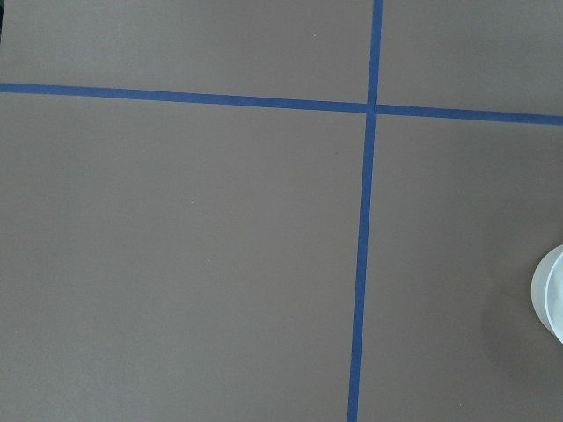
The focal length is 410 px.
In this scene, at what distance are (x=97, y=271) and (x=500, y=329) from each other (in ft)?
1.329

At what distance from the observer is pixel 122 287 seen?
0.414 metres

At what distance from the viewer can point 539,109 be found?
0.405 metres

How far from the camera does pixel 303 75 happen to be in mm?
415

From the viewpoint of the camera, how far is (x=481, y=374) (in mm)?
399

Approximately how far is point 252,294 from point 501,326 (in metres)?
0.246

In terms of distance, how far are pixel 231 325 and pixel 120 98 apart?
259 mm

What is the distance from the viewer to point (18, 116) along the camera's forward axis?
1.391 ft

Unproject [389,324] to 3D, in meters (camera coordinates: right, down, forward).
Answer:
(0.106, 0.110, 0.404)

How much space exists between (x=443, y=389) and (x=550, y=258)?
16.0 centimetres

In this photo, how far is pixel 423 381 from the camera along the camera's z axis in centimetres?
40.0

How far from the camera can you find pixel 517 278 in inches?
15.76

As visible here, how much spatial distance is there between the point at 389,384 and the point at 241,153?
27.2cm

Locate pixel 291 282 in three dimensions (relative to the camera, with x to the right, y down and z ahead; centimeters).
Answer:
(1.0, 6.9, 40.8)

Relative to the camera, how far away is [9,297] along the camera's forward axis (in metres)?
0.418

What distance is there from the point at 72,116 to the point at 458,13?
40.7 centimetres

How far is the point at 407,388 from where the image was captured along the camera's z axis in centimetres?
40.1

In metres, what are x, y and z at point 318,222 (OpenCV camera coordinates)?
(0.036, 0.009, 0.409)
